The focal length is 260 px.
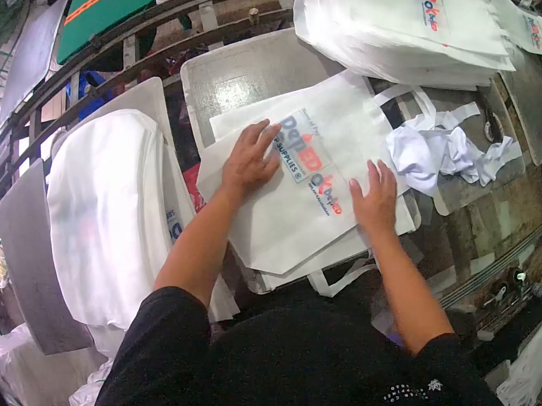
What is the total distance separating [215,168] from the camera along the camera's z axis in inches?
19.85

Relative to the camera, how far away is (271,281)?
51.1cm

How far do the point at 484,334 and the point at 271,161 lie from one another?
1860mm

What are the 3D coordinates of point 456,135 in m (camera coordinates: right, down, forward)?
(0.432, -0.170, 0.489)

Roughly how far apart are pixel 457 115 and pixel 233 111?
1.778ft

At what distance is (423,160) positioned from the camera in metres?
0.462

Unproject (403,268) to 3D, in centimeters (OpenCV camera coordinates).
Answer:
(20.9, 10.7, 36.9)

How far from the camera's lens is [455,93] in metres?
0.504

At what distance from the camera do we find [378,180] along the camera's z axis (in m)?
0.452

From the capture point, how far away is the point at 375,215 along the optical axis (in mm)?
423

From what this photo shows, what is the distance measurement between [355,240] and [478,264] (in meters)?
1.413

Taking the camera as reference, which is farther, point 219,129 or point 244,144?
point 219,129

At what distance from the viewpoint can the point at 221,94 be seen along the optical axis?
1.731ft

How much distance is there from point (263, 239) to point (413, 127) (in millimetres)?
403

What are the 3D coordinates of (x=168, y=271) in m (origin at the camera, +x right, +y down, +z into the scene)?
(-0.130, 0.082, 0.300)

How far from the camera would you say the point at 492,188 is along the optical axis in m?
0.506

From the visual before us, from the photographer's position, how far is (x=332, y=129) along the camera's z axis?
51.0 centimetres

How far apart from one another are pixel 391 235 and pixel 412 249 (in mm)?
1024

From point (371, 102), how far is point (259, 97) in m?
0.243

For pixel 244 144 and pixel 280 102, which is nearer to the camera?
pixel 244 144
